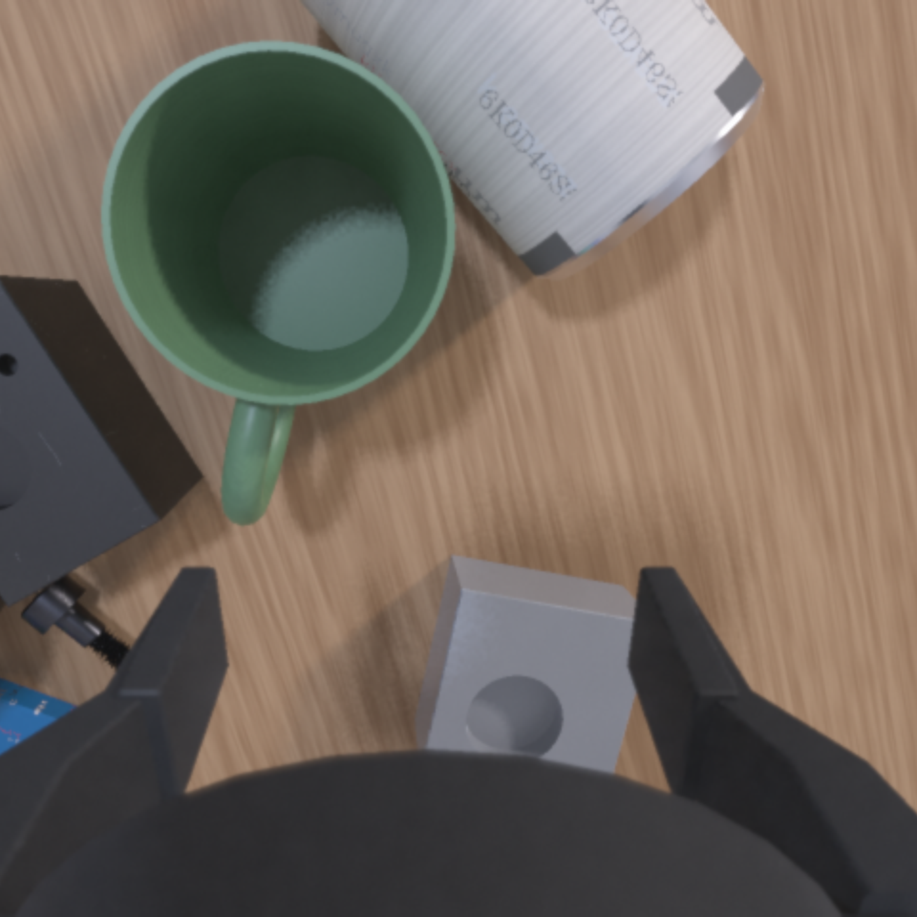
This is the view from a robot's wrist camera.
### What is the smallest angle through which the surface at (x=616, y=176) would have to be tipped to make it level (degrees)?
about 25 deg

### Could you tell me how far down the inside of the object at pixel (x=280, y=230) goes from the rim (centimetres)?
about 9 cm

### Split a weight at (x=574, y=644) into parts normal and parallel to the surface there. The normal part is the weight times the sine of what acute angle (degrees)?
about 90 deg

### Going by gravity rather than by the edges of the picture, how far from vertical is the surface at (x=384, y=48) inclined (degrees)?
about 28 deg

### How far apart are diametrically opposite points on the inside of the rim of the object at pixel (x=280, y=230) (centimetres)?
about 7 cm

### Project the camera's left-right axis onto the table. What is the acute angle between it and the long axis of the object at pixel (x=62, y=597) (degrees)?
about 45 deg

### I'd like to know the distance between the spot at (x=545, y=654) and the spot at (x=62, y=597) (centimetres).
about 15 cm

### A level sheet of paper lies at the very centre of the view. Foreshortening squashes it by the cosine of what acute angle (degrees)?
about 13 deg

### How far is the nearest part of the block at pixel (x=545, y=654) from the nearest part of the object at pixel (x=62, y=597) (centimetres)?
about 9 cm

